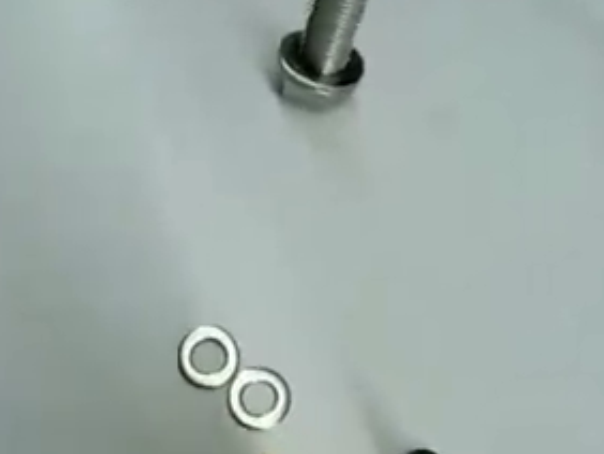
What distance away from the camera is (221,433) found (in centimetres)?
12.5

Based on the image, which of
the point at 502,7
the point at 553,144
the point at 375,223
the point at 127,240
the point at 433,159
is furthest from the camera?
the point at 502,7

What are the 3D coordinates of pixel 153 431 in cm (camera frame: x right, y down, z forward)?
(-4.4, 6.1, 12.1)

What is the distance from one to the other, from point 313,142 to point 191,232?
0.06 metres

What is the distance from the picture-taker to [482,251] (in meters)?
0.18

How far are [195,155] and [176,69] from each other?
0.161ft

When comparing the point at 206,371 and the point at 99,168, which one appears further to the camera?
the point at 99,168

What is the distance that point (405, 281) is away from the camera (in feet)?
0.53

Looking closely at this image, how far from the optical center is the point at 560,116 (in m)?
0.24

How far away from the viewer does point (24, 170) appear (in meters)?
0.15

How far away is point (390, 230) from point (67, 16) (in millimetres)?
190

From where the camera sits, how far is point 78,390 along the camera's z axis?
0.12 metres

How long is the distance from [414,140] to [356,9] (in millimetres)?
64

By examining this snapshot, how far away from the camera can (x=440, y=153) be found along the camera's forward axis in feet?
0.64

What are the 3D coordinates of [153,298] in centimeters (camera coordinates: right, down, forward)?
(-4.8, 2.3, 13.9)

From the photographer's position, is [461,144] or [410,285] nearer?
[410,285]

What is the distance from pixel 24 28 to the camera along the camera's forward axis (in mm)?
188

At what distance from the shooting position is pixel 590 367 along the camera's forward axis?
6.52 inches

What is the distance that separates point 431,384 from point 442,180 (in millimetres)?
84

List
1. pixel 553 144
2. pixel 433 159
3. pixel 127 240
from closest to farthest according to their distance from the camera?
1. pixel 127 240
2. pixel 433 159
3. pixel 553 144

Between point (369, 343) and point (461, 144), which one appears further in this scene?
point (461, 144)

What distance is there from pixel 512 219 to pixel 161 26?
7.25 inches

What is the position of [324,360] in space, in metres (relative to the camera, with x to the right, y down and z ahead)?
(0.008, 0.043, 0.142)
